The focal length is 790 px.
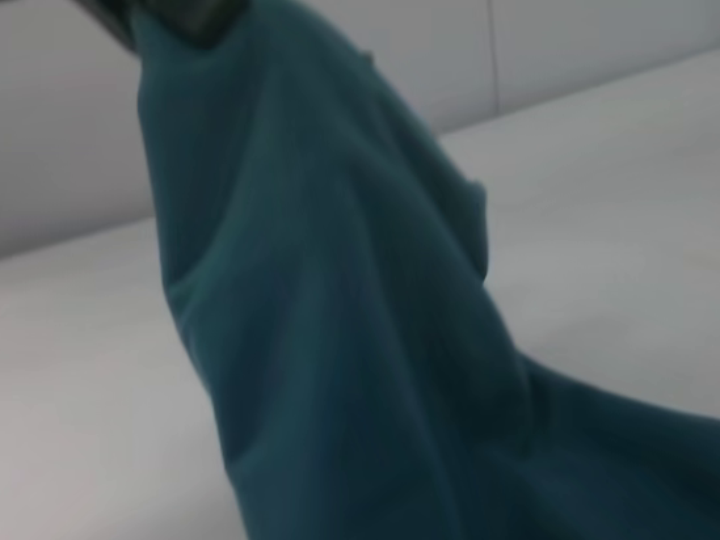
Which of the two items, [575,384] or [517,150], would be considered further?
[517,150]

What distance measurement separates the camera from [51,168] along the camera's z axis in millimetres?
708

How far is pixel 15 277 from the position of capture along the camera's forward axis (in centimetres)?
64.1

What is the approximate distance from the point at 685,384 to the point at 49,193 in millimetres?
563

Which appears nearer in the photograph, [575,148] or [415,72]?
[575,148]

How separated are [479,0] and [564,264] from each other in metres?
0.472

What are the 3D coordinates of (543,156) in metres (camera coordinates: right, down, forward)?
(0.170, -0.105, 0.742)

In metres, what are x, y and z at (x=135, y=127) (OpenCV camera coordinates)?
(-0.206, -0.131, 0.735)

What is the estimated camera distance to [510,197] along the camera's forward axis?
64.9cm

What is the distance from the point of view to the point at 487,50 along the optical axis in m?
0.905

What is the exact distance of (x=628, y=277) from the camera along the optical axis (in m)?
0.476

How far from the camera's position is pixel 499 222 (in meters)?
0.596

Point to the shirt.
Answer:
(348, 358)

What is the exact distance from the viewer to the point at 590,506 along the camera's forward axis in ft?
0.924

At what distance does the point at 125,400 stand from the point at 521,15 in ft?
2.231

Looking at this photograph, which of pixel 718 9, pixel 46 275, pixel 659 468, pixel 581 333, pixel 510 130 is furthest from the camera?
pixel 718 9

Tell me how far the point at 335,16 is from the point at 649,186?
36.2cm

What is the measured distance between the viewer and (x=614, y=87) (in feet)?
3.218
